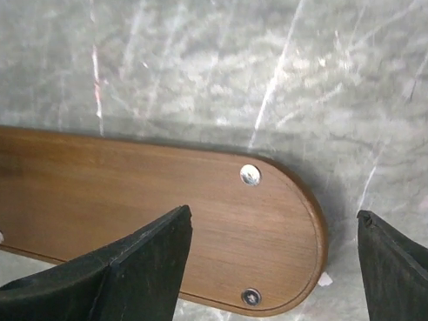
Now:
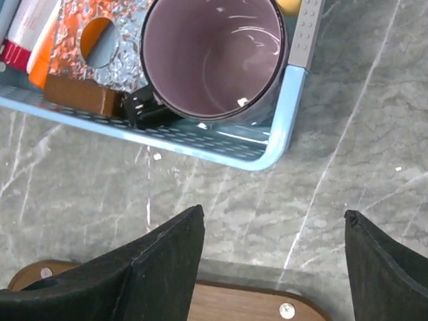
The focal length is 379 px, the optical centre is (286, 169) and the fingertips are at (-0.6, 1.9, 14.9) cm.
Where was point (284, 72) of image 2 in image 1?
out of view
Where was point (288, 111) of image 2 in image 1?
out of view
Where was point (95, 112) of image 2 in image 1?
out of view
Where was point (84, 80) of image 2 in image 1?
out of view
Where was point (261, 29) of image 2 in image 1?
out of view
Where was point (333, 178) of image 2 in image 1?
out of view
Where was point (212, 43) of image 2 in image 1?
out of view
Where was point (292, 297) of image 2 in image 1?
[258, 157]
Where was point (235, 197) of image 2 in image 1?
[193, 36]
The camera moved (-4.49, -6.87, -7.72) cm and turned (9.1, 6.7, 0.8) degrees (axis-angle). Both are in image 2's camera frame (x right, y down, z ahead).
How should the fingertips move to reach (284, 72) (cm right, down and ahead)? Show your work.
Match in image 1: out of view, so can't triangulate
Estimated depth ≈ 21.7 cm
Right of the camera = (x - centre x) · depth / focal length = (284 - 286) · 21.7 / 379 = -0.1 cm
Down from the camera = (y - centre y) · depth / focal length = (72 - 169) · 21.7 / 379 = -5.6 cm
From the fingertips = (right, down, depth) - fingertips = (-0.1, -5.6, 21.7) - (-0.6, 1.9, 14.9) = (0.5, -7.5, 6.8) cm
Between the fingers? no
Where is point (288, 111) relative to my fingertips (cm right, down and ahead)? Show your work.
Match in image 1: out of view, so can't triangulate
Estimated depth ≈ 21.8 cm
Right of the camera = (x - centre x) · depth / focal length = (288 - 286) · 21.8 / 379 = 0.1 cm
Down from the camera = (y - centre y) · depth / focal length = (111 - 169) · 21.8 / 379 = -3.3 cm
From the fingertips = (right, down, depth) - fingertips = (0.1, -3.3, 21.8) - (-0.6, 1.9, 14.9) = (0.7, -5.2, 6.9) cm
Between the fingers? no
